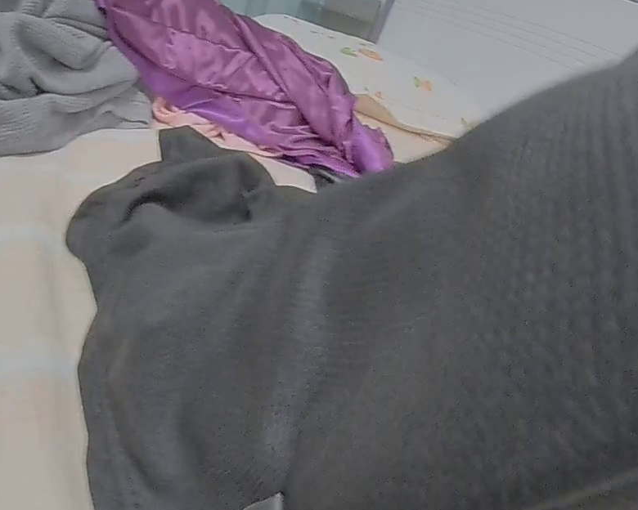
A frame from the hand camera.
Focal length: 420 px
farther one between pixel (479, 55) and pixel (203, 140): pixel (479, 55)
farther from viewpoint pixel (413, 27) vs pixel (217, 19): pixel (413, 27)
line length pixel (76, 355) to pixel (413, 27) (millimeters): 1268
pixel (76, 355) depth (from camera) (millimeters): 140
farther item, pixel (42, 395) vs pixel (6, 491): pixel (42, 395)
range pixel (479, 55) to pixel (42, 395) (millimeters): 1081
